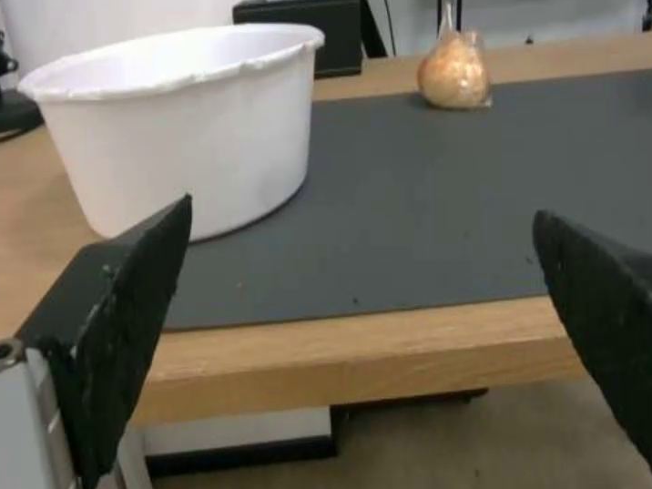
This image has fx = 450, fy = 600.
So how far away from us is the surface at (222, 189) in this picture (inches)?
12.0
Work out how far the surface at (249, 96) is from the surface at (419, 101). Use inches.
12.3
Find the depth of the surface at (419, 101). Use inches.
21.5
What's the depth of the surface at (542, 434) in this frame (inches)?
46.2
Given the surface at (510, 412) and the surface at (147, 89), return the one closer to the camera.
surface at (147, 89)
